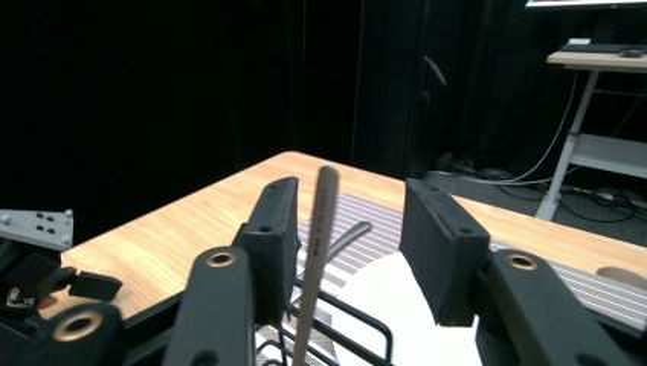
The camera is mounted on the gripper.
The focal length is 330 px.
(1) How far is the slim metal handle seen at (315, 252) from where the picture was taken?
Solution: Close to 13.3 cm.
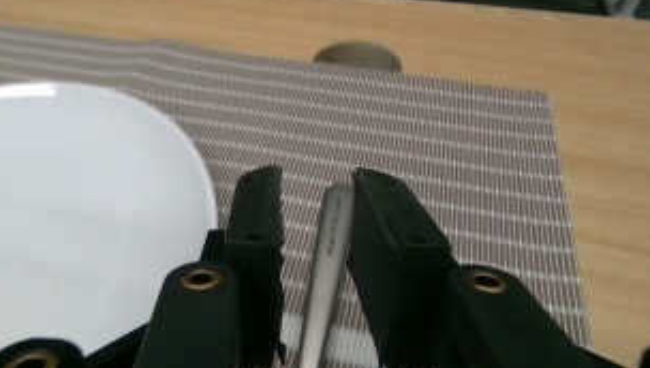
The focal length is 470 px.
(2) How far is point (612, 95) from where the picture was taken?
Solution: Close to 25.1 cm.
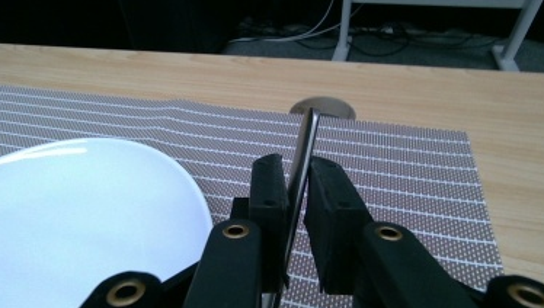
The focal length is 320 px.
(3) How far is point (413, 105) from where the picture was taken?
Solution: Close to 24.4 cm.
